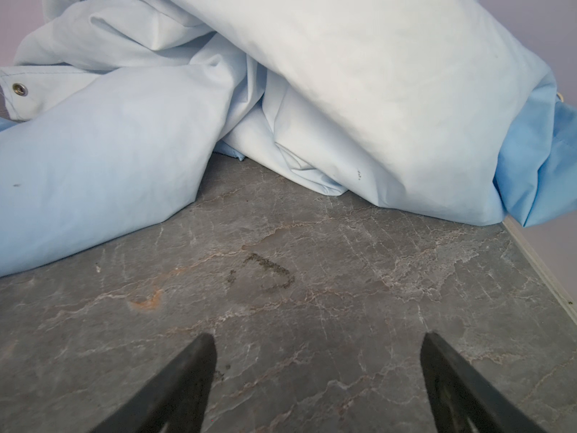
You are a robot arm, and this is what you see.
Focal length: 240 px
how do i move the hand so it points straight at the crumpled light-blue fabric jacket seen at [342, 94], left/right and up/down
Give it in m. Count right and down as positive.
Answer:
[0.017, -0.080]
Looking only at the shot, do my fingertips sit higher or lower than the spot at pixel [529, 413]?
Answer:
higher
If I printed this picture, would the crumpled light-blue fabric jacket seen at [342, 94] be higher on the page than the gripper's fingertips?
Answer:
yes
